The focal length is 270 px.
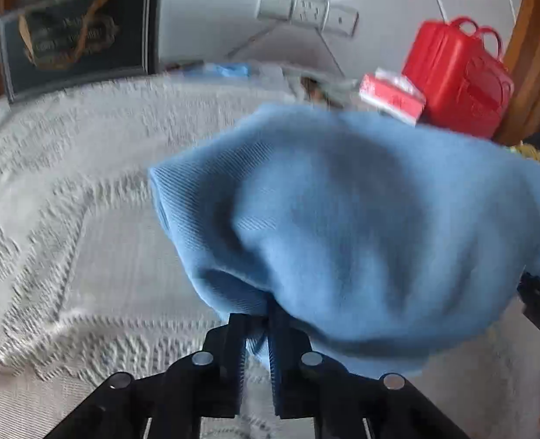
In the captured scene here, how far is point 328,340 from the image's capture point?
105mm

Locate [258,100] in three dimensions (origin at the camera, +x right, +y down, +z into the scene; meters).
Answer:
(-0.013, -0.164, 0.343)

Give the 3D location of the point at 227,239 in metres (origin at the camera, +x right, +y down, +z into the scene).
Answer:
(-0.016, 0.008, 0.102)

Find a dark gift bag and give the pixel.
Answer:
(81, 36)

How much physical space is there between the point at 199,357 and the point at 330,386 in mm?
41

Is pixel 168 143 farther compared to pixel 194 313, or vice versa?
pixel 168 143

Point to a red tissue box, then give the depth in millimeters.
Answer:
(392,95), 406 millimeters

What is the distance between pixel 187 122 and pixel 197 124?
12 millimetres

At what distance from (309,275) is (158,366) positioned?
0.093 m

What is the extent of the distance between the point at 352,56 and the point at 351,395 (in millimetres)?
792

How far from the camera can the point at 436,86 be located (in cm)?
41.5

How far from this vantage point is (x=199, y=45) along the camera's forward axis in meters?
0.546

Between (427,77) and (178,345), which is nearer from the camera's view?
(178,345)

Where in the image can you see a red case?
(460, 79)

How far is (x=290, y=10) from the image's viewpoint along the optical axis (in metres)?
0.514

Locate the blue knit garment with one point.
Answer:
(364, 241)

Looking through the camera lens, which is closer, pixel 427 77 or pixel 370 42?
pixel 427 77

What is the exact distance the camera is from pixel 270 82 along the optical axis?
0.398m

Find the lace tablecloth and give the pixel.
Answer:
[37, 249]

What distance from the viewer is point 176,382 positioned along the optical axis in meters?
0.062

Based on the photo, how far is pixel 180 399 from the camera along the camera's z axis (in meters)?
0.056

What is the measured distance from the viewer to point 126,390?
57 mm
